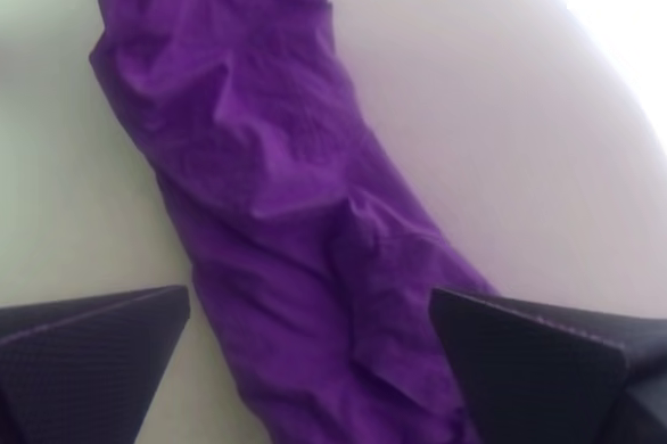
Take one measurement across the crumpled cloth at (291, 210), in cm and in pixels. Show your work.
Real size ≈ 12.4 cm
Opposite edges: (189, 256), (392, 165)
Apparent size = sqrt((392 - 189)^2 + (256 - 165)^2) = 222 px
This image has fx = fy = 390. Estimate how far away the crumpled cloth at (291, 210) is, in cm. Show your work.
Depth = focal length * real size / apparent size = 390 * 12.4 / 222 = 21.8 cm
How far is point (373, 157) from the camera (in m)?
0.219
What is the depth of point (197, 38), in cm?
19.5
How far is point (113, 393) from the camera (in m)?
0.066
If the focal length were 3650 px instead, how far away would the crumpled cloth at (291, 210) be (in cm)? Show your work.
Depth = focal length * real size / apparent size = 3650 * 12.4 / 222 = 203.9 cm
